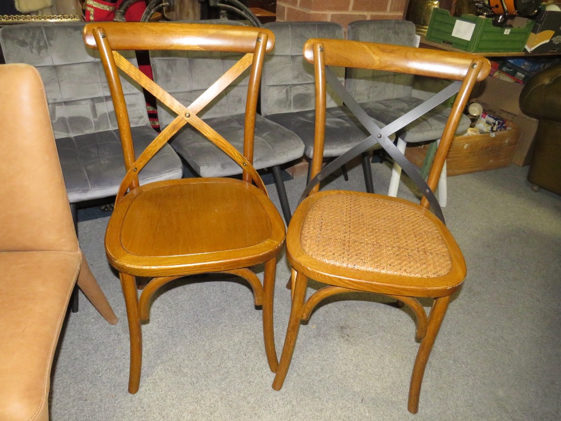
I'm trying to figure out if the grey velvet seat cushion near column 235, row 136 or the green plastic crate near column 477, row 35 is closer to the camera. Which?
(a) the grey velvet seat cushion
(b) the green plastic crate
(a)

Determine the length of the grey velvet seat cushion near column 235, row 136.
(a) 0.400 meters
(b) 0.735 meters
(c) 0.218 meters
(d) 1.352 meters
(a)

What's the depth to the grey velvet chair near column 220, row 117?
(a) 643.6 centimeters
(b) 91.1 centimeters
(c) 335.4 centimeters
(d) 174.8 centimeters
(d)

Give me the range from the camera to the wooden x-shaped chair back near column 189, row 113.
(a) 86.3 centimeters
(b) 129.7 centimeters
(b)

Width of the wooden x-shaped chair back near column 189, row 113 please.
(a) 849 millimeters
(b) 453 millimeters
(b)

